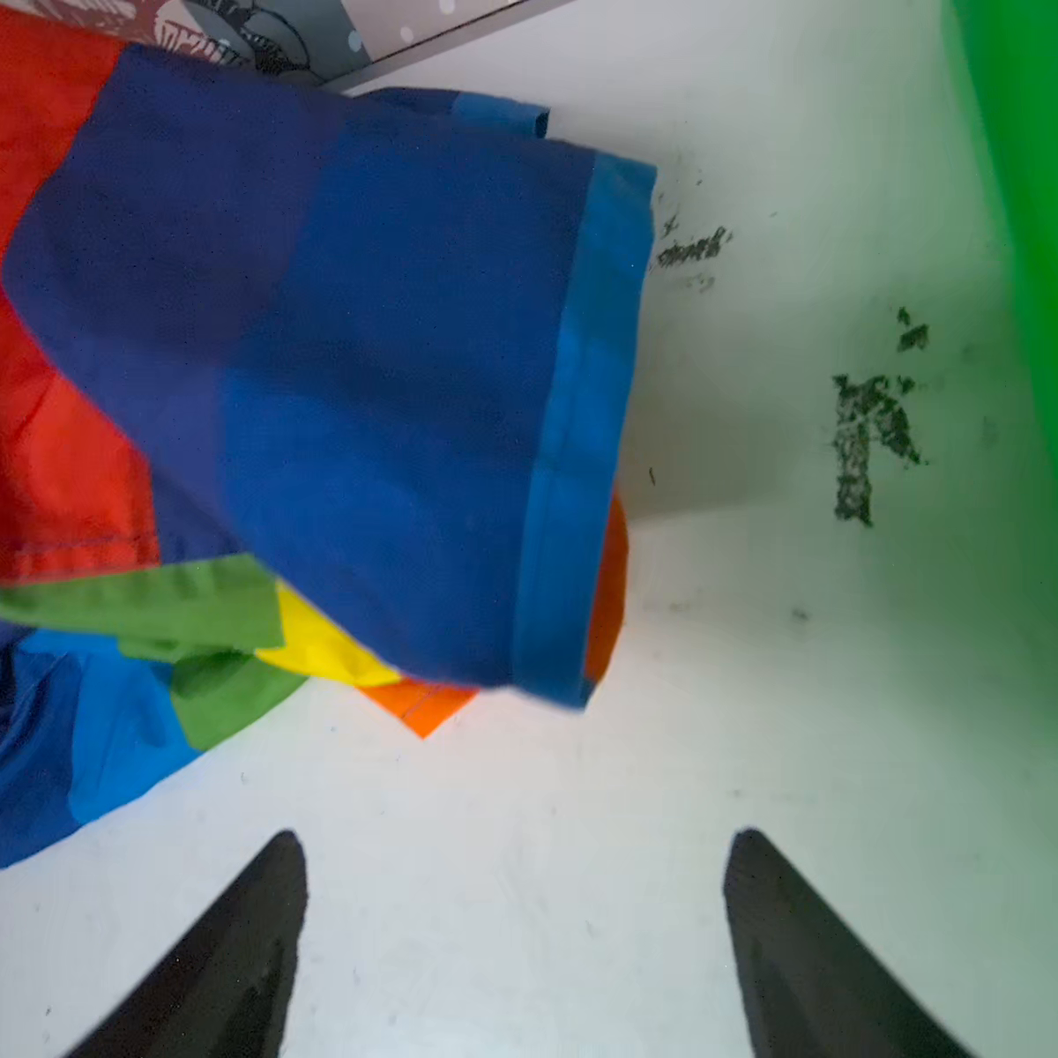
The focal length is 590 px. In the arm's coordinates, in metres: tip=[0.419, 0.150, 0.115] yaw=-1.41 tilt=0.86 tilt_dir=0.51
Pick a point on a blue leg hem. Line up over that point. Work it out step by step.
Blue leg hem: at (577, 439)
Going straight down, the gripper lands at: (631, 797)
Error right in the picture ≈ 0.012 m (measured parallel to the ground, though from here the point appears left of the landing spot)
Error up in the picture ≈ 0.069 m
Picture right, in the arm's axes = (cos(yaw), sin(yaw)) = (cos(-1.41), sin(-1.41)) = (0.160, -0.987)
Picture up, in the arm's axes = (-sin(yaw), cos(yaw)) = (0.987, 0.160)
Move = error right × picture right + error up × picture up = 0.012 × (0.160, -0.987) + 0.069 × (0.987, 0.160) = (0.070, -0.001) m
Target = tip + move = (0.419, 0.150) + (0.070, -0.001) = (0.489, 0.149) m
Distance to move = √(0.070² + (-0.001)²) = 0.070 m
Lined up already (within 0.02 m)? 0.070 ≥ 0.02, so no
